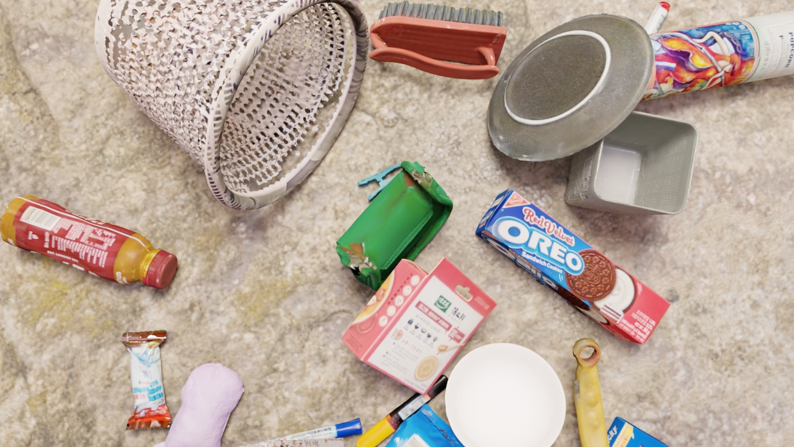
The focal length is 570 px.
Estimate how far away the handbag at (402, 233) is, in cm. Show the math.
Edges: (342, 263), (432, 177)
True size ≈ 12.8 cm
Size in pixels = √((432 − 342)² + (263 − 177)²) = 124 px
Depth = focal length × true size ÷ size in pixels = 570 × 12.8 ÷ 124 = 58.8 cm
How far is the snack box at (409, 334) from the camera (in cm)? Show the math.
Edges: (457, 268), (377, 370)
True size ≈ 13.3 cm
Size in pixels = √((457 − 377)² + (370 − 268)²) = 130 px
Depth = focal length × true size ÷ size in pixels = 570 × 13.3 ÷ 130 = 58.3 cm
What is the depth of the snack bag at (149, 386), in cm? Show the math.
Edges: (144, 331), (148, 428)
True size ≈ 10.5 cm
Size in pixels = √((148 − 144)² + (428 − 331)²) = 97 px
Depth = focal length × true size ÷ size in pixels = 570 × 10.5 ÷ 97 = 61.7 cm
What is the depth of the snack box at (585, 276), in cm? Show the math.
Edges: (488, 208), (654, 328)
True size ≈ 22.0 cm
Size in pixels = √((654 − 488)² + (328 − 208)²) = 205 px
Depth = focal length × true size ÷ size in pixels = 570 × 22.0 ÷ 205 = 61.2 cm
